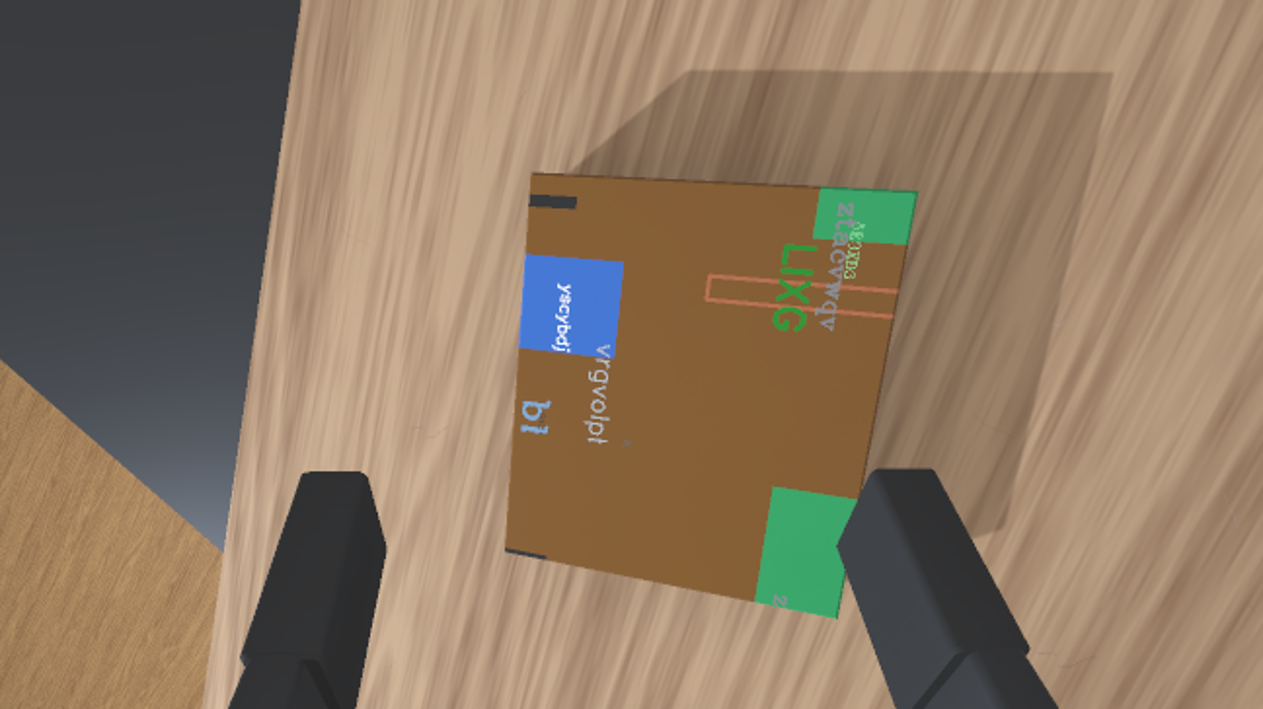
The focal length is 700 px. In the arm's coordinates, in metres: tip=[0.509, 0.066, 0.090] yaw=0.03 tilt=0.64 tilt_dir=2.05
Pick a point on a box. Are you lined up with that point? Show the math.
Box: at (702, 378)
Spot straight below the gripper: (699, 397)
Offset right in the picture ≈ 0.000 m
Offset up in the picture ≈ 0.005 m
Picture right, in the arm's axes = (cos(yaw), sin(yaw)) = (cos(0.03), sin(0.03)) = (1.000, 0.030)
Picture up, in the arm's axes = (-sin(yaw), cos(yaw)) = (-0.030, 1.000)
Move = offset right * picture right + offset up * picture up = 0.000 * (1.000, 0.030) + 0.005 * (-0.030, 1.000) = (0.000, 0.005) m
New position = tip + move = (0.509, 0.066) + (0.000, 0.005) = (0.509, 0.071) m
Length of the move = sqrt(0.000^2 + 0.005^2) = 0.005 m
Lined up (within 0.02 m)? 0.005 < 0.02, so yes
